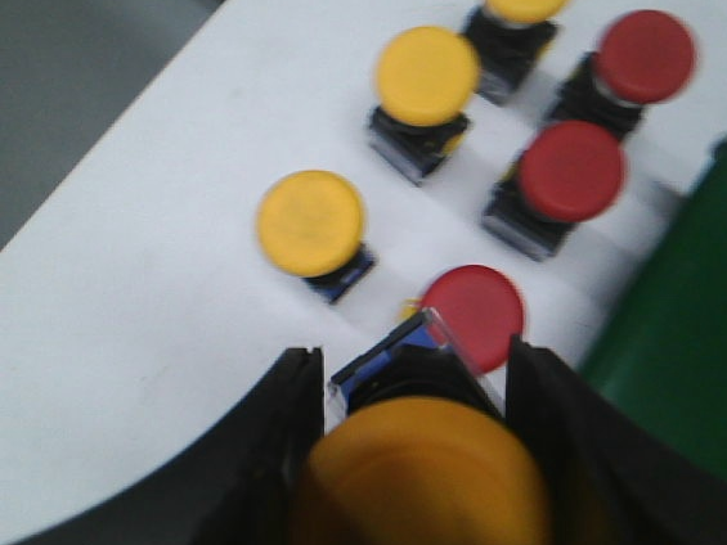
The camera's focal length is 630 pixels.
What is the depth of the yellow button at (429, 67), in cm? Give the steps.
True size ≈ 3.8 cm
Edges: (410, 125), (442, 28)
Size in pixels = √((442 - 410)² + (125 - 28)²) = 102 px
Distance = focal length · true size / size in pixels = 630 · 3.8 / 102 = 23.5 cm
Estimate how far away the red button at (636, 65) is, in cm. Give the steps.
True size ≈ 3.7 cm
Edges: (612, 90), (680, 22)
Size in pixels = √((680 - 612)² + (90 - 22)²) = 96 px
Distance = focal length · true size / size in pixels = 630 · 3.7 / 96 = 24.3 cm
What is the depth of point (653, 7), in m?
0.325
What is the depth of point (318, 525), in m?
0.090
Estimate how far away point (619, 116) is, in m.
0.256
